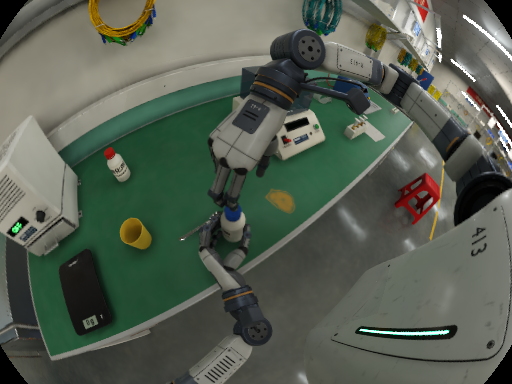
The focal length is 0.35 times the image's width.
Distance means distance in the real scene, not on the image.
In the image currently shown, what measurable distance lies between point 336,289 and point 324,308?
0.169 meters

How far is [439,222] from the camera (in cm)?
152.6

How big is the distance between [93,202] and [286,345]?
4.215ft

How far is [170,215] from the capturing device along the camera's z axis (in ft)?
1.449

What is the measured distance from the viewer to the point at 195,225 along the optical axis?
1.432 feet

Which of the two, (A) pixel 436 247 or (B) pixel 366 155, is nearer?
(A) pixel 436 247

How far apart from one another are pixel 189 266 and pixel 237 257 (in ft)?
0.495

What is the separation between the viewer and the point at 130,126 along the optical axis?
1.960ft

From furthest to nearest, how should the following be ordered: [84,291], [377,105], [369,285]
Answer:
[377,105] > [84,291] > [369,285]

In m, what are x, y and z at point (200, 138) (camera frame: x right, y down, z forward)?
(-0.200, -0.193, 0.609)

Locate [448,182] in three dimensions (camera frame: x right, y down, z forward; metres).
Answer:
(3.822, -0.189, 2.083)

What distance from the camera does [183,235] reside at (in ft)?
1.371

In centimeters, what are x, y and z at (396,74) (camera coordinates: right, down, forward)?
(26.1, -21.8, 21.0)

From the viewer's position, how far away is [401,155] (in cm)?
212.7

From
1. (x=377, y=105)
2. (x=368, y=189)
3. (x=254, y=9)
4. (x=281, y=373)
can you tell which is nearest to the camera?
(x=254, y=9)

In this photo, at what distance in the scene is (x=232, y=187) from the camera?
0.221 m

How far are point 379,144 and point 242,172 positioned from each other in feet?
2.871

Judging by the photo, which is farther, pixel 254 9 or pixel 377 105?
pixel 377 105

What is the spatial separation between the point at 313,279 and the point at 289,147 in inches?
38.79

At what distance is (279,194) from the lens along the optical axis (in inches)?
20.27

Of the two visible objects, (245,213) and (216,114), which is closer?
(245,213)

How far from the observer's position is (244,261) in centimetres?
40.3

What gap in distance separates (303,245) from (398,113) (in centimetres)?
140.0
